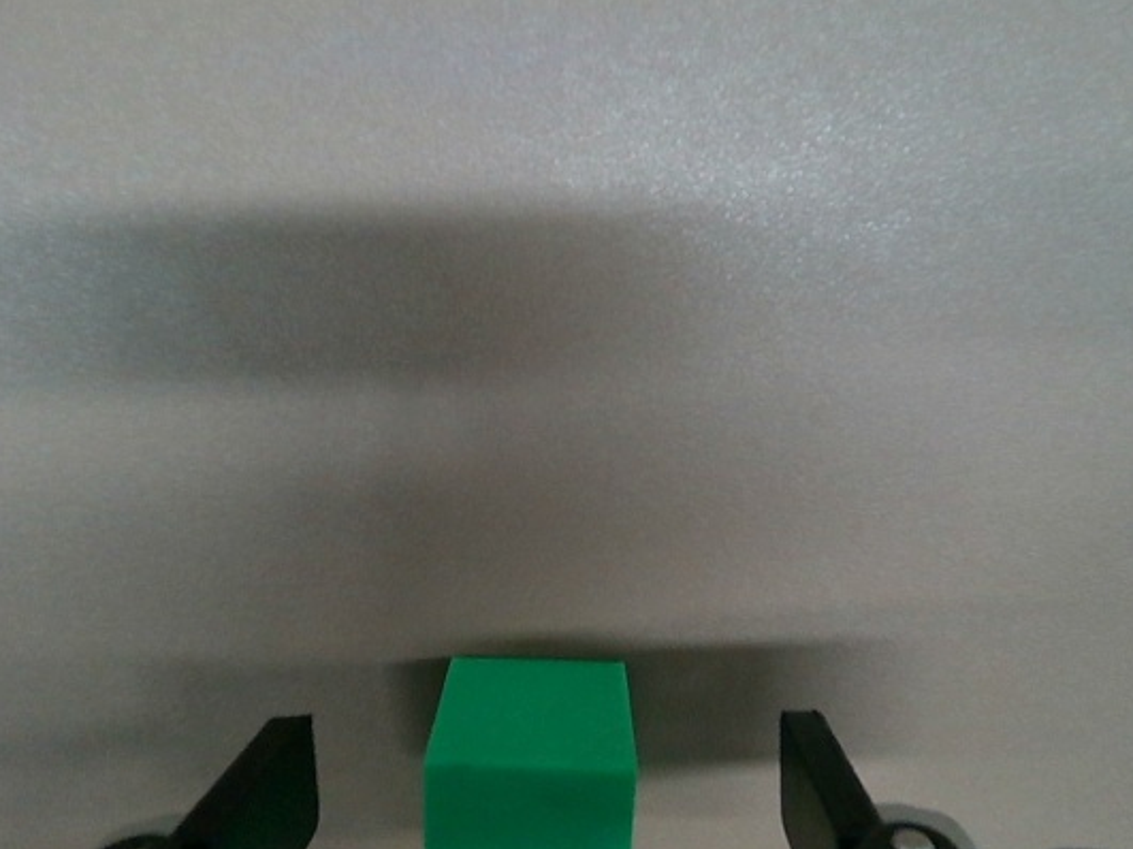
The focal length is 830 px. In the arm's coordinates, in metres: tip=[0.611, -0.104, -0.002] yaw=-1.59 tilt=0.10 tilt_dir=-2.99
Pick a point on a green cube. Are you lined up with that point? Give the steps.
Green cube: pixel (530, 790)
Going straight down, the gripper lands at: (548, 730)
Gap right in the image ≈ -0.001 m
Gap up in the image ≈ 0.010 m (measured parallel to the ground, though from here the point appears below the landing spot)
Image right, in the arm's axes = (cos(yaw), sin(yaw)) = (cos(-1.59), sin(-1.59)) = (-0.019, -1.000)
Image up, in the arm's axes = (-sin(yaw), cos(yaw)) = (1.000, -0.019)
Move = gap right * image right + gap up * image up = -0.001 * (-0.019, -1.000) + 0.010 * (1.000, -0.019) = (0.010, 0.001) m
Goal = tip + move = (0.611, -0.104) + (0.010, 0.001) = (0.621, -0.103) m
Length of the move = sqrt(0.010^2 + 0.001^2) = 0.010 m
Lined up (within 0.02 m)? 0.010 < 0.02, so yes
